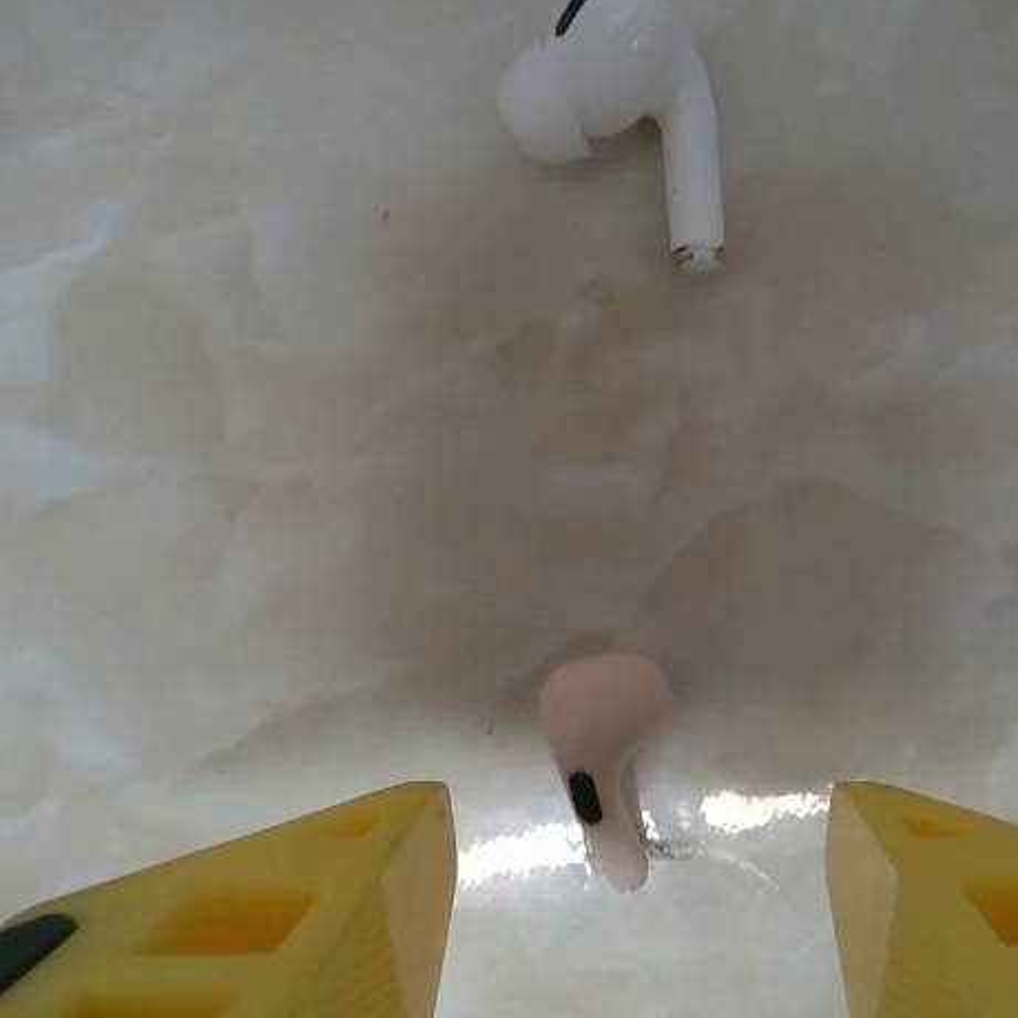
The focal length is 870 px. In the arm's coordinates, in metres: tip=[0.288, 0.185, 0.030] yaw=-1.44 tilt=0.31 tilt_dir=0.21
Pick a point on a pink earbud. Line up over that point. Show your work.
Pink earbud: at (605, 702)
Spot straight below the gripper: (645, 767)
Offset right in the picture ≈ -0.005 m
Offset up in the picture ≈ 0.009 m
Picture right, in the arm's axes = (cos(yaw), sin(yaw)) = (cos(-1.44), sin(-1.44)) = (0.130, -0.991)
Picture up, in the arm's axes = (-sin(yaw), cos(yaw)) = (0.991, 0.130)
Move = offset right * picture right + offset up * picture up = -0.005 * (0.130, -0.991) + 0.009 * (0.991, 0.130) = (0.008, 0.006) m
Goal = tip + move = (0.288, 0.185) + (0.008, 0.006) = (0.296, 0.191) m
Length of the move = sqrt(0.008^2 + 0.006^2) = 0.010 m
Lined up before the move (within 0.02 m)? 0.010 < 0.02, so yes
